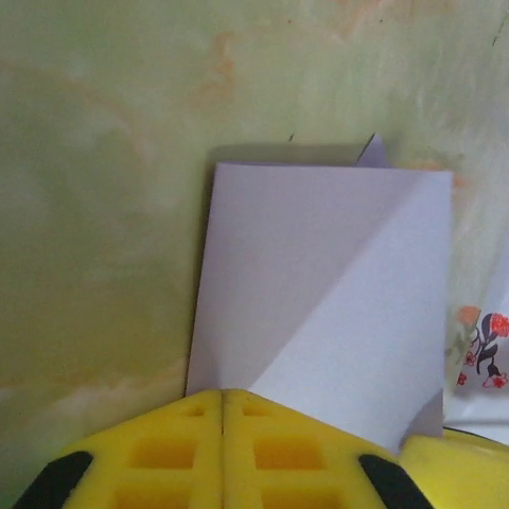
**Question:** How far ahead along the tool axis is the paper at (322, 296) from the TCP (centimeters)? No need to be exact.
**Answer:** ~2 centimeters

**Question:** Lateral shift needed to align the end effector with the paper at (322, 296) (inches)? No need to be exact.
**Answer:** 1 inch right

